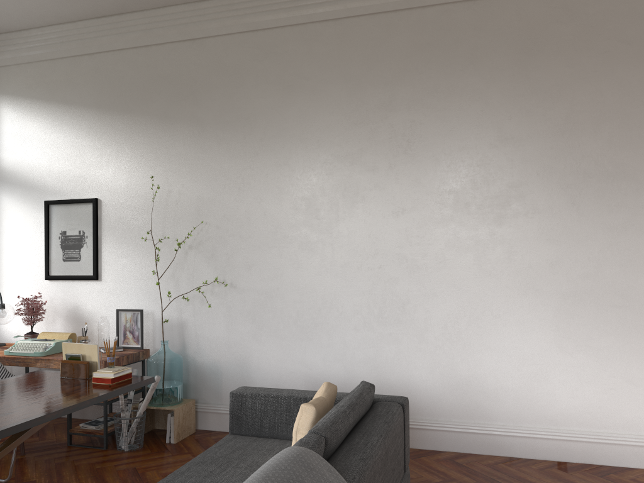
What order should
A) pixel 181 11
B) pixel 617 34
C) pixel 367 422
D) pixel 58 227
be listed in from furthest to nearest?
pixel 58 227
pixel 181 11
pixel 617 34
pixel 367 422

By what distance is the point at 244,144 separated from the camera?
16.7 ft

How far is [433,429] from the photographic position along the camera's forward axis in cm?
456

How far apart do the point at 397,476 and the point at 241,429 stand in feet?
3.86

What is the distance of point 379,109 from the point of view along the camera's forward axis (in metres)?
4.73

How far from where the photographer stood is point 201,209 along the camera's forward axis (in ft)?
17.1

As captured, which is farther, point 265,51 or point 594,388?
point 265,51

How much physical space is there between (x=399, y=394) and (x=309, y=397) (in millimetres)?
1193

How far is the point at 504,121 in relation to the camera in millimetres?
4436

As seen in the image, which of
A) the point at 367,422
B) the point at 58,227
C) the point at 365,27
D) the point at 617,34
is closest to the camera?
the point at 367,422

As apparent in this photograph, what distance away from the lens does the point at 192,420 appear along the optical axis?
505 centimetres

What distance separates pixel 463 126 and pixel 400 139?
0.51m

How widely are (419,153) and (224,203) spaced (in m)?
1.83

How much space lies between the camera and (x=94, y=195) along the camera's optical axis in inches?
219

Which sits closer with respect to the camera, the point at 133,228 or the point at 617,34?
the point at 617,34

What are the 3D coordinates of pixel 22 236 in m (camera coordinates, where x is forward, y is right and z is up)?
(5.83, -3.13, 0.18)

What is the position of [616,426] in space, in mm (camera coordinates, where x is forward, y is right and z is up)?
(4186, 2212, -1299)

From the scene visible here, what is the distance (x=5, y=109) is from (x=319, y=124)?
11.5 feet

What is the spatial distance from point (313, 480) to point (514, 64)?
365cm

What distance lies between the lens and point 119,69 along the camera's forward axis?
550 centimetres

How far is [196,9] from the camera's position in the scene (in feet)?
17.1

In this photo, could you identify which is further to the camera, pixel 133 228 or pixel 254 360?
pixel 133 228

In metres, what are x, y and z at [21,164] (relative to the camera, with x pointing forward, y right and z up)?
(5.84, -3.15, 0.94)
